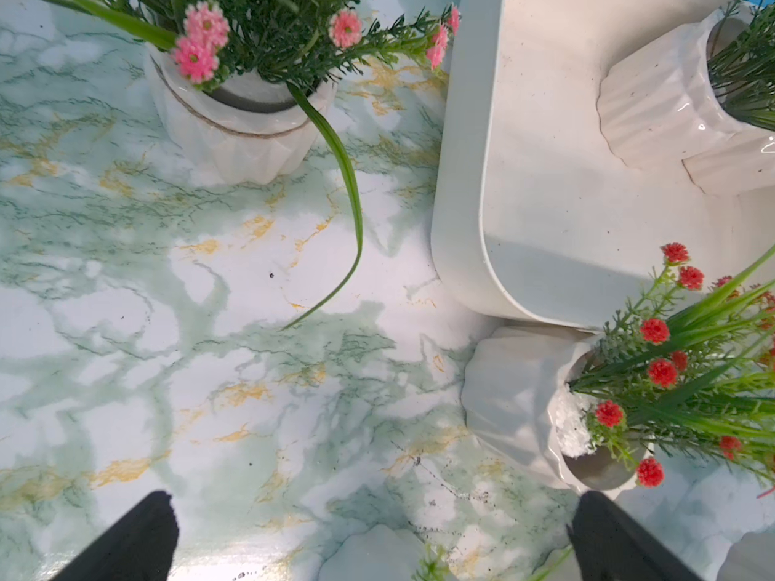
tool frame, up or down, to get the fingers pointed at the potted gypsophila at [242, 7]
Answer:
up
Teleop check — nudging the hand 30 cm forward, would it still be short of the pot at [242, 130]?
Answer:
No
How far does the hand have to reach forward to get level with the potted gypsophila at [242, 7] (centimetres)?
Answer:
9.0
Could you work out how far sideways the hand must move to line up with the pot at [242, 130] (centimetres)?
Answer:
5.4 left
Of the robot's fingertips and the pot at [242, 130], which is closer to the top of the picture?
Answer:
The pot at [242, 130]
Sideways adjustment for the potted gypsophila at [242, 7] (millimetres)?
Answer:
39 left
